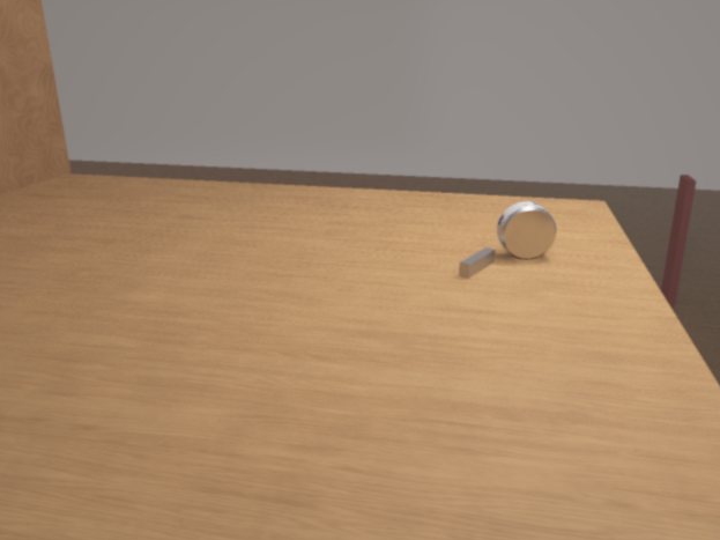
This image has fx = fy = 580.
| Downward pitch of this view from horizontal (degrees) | 22 |
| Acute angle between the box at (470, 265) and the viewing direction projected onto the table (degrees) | 40 |
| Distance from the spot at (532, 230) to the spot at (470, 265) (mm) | 123 |
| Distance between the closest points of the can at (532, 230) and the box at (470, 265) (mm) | 15 |
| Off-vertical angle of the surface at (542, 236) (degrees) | 0 |
